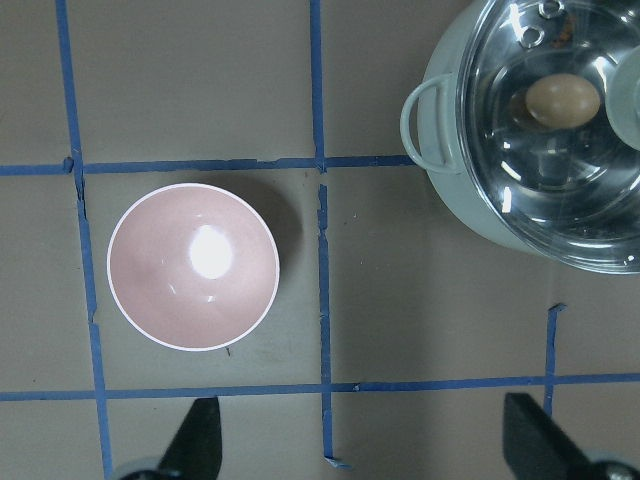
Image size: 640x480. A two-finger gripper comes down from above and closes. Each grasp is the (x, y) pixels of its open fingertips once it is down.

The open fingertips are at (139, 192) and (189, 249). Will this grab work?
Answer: Yes

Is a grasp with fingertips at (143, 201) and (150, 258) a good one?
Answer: No

